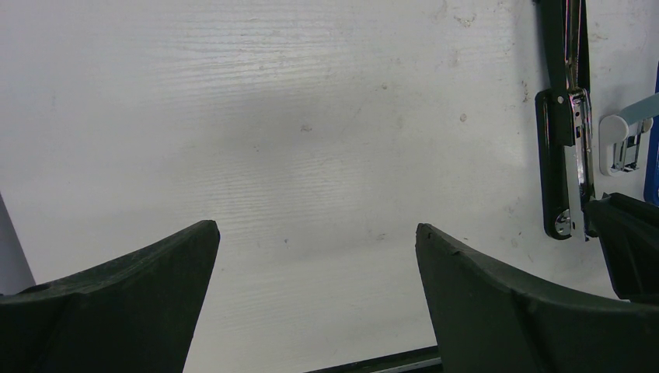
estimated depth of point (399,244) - 31.6 centimetres
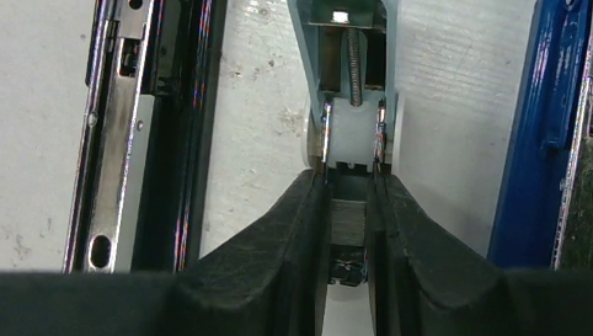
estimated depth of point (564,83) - 13.4 centimetres
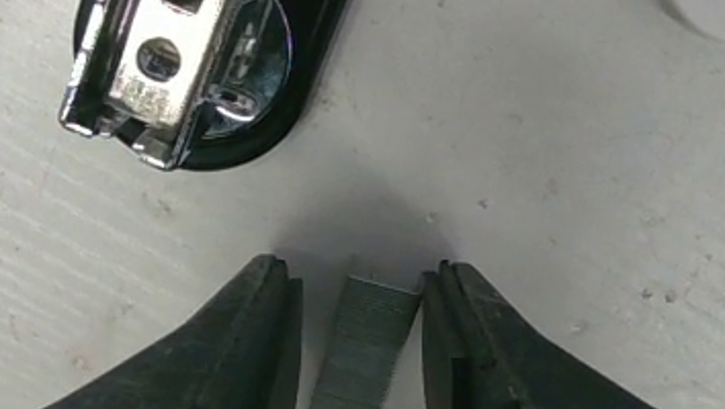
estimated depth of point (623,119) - 13.8 centimetres
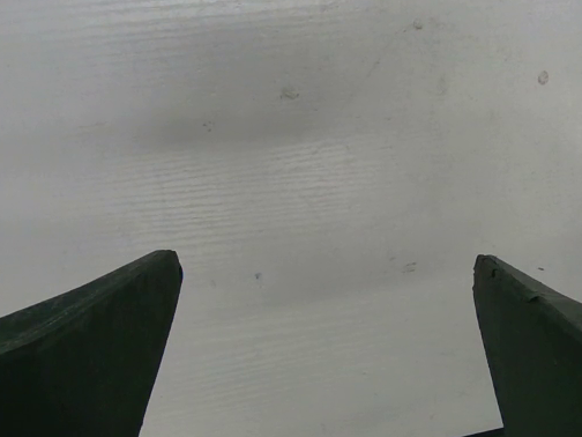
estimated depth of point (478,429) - 33.9 centimetres
